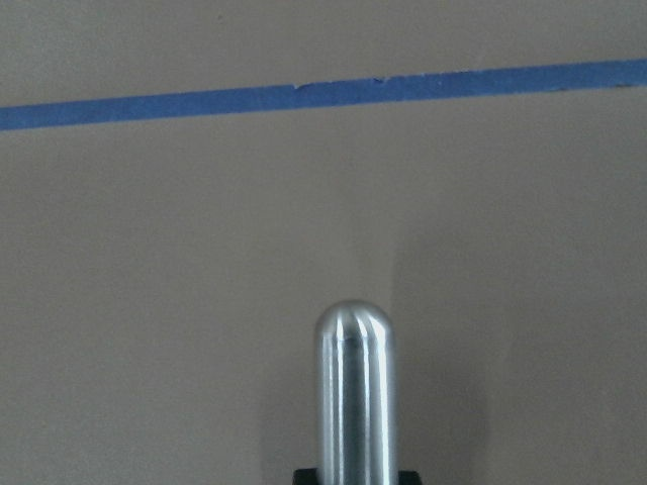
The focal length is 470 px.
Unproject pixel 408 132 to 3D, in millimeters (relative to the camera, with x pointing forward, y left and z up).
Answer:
(177, -32, 42)

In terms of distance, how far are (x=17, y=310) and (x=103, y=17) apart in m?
0.12

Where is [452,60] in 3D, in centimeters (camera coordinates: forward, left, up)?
(17.6, -4.8, 6.9)

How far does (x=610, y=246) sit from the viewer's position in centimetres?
17.0

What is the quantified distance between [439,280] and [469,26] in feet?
0.31

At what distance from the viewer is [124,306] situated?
0.617 feet

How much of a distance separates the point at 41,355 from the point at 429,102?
184 mm

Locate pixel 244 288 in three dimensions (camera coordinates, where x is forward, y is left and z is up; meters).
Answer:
(0.183, 0.031, -0.017)

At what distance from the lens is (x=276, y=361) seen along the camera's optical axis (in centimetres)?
18.2

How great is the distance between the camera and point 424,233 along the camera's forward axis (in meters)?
0.18

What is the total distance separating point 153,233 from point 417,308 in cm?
10.7

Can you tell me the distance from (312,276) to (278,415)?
5.6 cm

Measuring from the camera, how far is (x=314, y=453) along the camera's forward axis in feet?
0.59

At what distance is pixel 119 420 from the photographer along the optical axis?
18.8 centimetres

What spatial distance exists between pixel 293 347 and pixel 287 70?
107mm

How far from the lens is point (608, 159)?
0.557 ft

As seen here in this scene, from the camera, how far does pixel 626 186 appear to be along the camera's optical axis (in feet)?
0.56

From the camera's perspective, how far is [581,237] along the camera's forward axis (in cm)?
17.1
